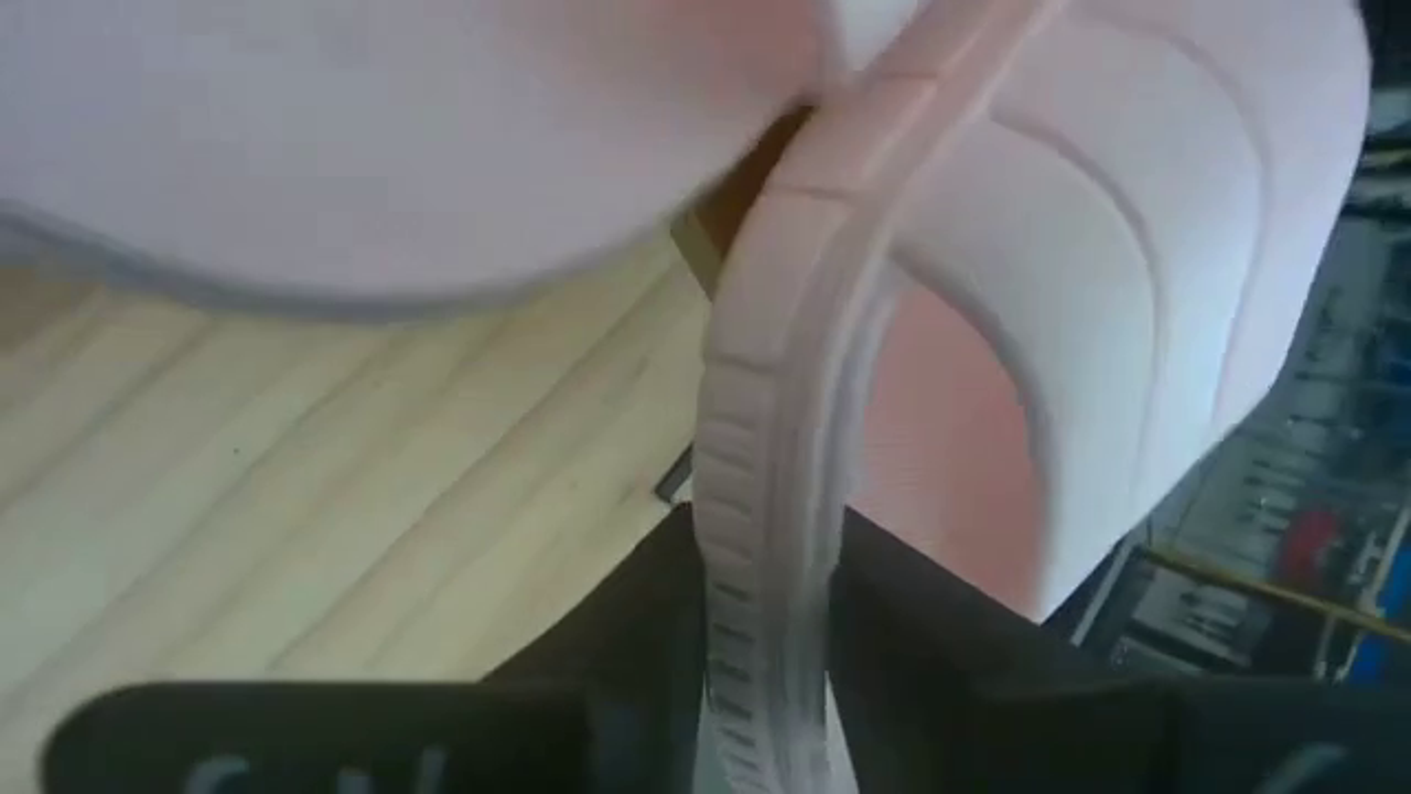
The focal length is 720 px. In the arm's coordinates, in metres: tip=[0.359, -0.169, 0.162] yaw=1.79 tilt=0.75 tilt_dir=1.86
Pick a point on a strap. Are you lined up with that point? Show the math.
Strap: at (1103, 331)
Where the gripper would land if it went straight down: (364, 339)
Gap right in the image ~ 0.037 m
Gap up in the image ~ 0.030 m
Image right, in the arm's axes = (cos(yaw), sin(yaw)) = (cos(1.79), sin(1.79)) = (-0.217, 0.976)
Image up, in the arm's axes = (-sin(yaw), cos(yaw)) = (-0.976, -0.217)
Move = gap right * image right + gap up * image up = 0.037 * (-0.217, 0.976) + 0.030 * (-0.976, -0.217) = (-0.037, 0.030) m
Target = tip + move = (0.359, -0.169) + (-0.037, 0.030) = (0.322, -0.139) m
Length of the move = sqrt((-0.037)**2 + 0.030**2) = 0.048 m
Lined up (within 0.02 m)? 0.048 >= 0.02, so no
